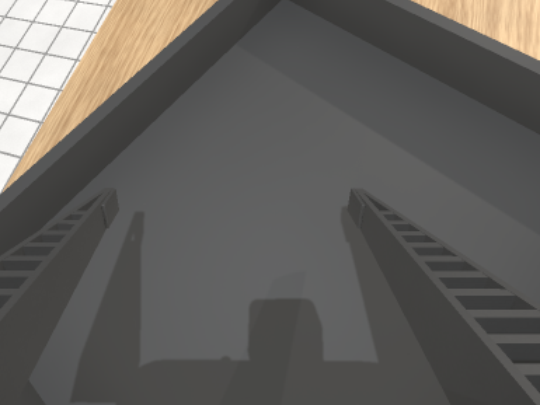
the tray located at (271,237) sideways distance from gripper ... 20 millimetres right.
sideways alignment to the spot at (135,198) ... 57 millimetres left.
remaining fingertip advance to the tray located at (271,237) ... 10 millimetres.
gripper-frame vertical shift to the tray located at (271,237) ... 29 millimetres down.
camera-to-spot at (135,198) distance ... 198 millimetres.
